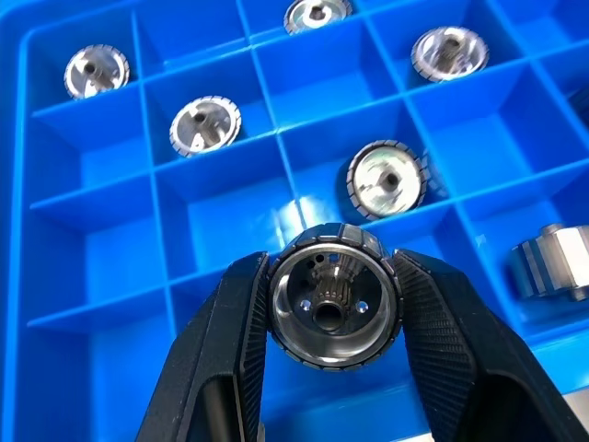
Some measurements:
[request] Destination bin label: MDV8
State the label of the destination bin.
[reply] MDV8
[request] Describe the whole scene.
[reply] A gripper with two black, ridged fingers holds a round, hollow metal part above a blue tray divided into compartments. Several similar metal parts sit in some of the compartments, while many others are empty. A blocky metal piece is at the right side.
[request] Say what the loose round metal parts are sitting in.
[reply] Compartments of a blue tray
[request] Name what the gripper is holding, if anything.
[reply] A round, hollow metal part
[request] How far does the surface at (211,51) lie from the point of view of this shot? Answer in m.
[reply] 0.196
